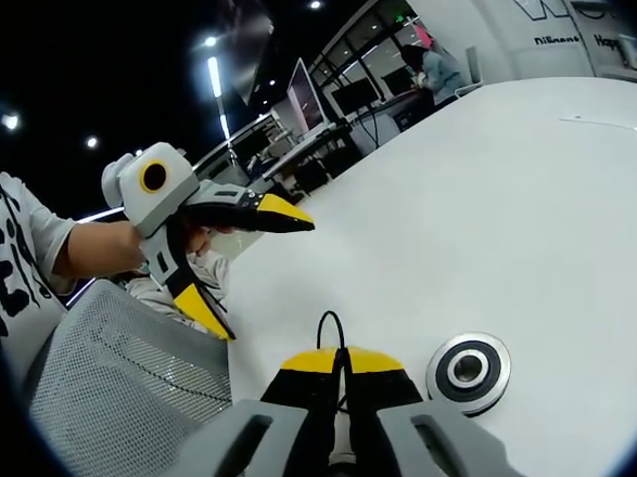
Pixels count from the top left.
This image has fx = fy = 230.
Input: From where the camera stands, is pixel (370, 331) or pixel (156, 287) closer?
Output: pixel (370, 331)
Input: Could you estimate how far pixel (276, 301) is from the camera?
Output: roughly 10.1 inches
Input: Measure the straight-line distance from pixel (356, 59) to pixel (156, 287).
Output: roughly 169.7 inches
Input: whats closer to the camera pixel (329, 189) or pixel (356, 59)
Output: pixel (329, 189)
